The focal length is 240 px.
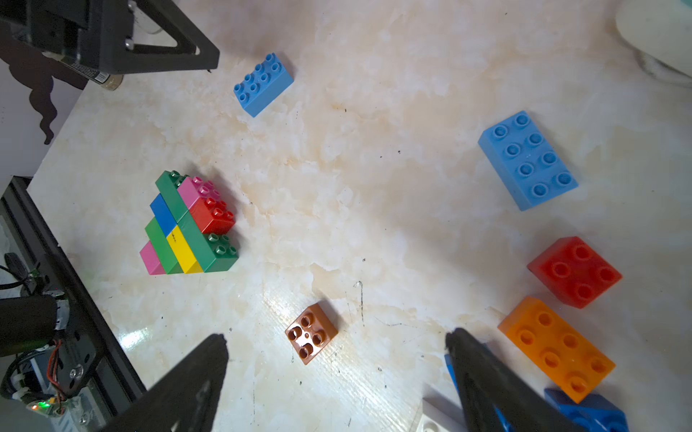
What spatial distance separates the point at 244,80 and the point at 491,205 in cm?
28.7

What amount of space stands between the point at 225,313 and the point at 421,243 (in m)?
0.21

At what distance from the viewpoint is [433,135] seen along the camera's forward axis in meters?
0.23

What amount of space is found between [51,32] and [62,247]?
38.2 cm

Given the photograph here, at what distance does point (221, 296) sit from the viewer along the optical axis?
266 millimetres

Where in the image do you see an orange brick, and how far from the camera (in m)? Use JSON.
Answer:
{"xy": [556, 349], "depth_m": 0.155}

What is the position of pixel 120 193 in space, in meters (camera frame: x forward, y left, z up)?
(0.352, 0.316, 0.022)

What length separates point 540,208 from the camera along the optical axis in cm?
18.9

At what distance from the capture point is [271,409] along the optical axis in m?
0.23

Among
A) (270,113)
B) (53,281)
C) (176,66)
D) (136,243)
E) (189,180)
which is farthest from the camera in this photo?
(53,281)

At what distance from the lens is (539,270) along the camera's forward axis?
6.60 inches

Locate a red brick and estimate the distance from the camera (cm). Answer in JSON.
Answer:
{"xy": [575, 271], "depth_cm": 16.0}

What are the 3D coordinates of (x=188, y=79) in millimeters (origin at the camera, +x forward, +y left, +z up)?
(349, 216, 175)

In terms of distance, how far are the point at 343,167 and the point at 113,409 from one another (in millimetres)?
373

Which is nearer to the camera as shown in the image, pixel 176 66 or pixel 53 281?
pixel 176 66

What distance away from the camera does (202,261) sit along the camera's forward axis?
24.2 centimetres

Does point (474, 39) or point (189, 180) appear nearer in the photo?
point (474, 39)

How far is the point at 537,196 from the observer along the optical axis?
6.75 inches

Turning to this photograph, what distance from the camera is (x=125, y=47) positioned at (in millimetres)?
162
